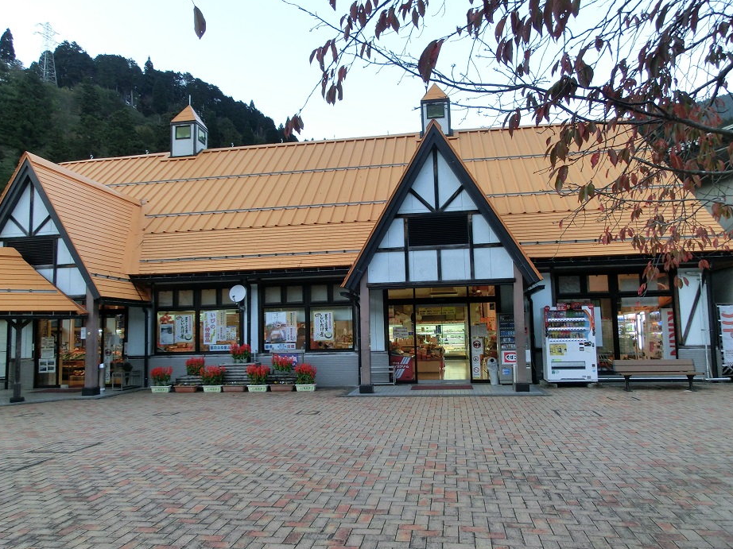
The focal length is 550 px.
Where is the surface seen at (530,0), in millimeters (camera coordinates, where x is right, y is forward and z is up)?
(985, 3293, 1645)

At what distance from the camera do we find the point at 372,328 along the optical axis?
16838mm

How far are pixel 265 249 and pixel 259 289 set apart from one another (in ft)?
4.32

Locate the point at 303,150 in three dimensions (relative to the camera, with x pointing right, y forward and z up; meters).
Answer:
(-2.77, 24.09, 5.44)

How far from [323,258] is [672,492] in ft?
41.3

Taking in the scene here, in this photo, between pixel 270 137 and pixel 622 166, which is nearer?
pixel 622 166

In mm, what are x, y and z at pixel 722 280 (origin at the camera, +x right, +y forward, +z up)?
(11050, 16997, -198)

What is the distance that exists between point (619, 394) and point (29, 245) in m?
17.5

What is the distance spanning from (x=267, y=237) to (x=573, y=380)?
10.5m

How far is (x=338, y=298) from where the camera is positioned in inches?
691

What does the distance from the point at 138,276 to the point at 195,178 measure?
21.8ft

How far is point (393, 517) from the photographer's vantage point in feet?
17.4

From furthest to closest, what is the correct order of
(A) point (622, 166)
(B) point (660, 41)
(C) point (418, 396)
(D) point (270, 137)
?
1. (D) point (270, 137)
2. (A) point (622, 166)
3. (C) point (418, 396)
4. (B) point (660, 41)

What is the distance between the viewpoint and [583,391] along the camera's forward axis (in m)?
14.3

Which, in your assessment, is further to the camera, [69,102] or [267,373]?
[69,102]

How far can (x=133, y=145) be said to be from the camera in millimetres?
50411

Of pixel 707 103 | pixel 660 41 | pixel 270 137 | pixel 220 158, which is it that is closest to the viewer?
pixel 660 41

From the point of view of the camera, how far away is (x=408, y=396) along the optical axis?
14181 millimetres

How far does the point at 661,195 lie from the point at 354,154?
18.4 m

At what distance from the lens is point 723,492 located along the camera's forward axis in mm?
5793

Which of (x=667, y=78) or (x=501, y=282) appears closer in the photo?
(x=667, y=78)

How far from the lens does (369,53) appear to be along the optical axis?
4067 millimetres

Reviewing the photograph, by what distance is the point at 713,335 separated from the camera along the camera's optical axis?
1581 cm
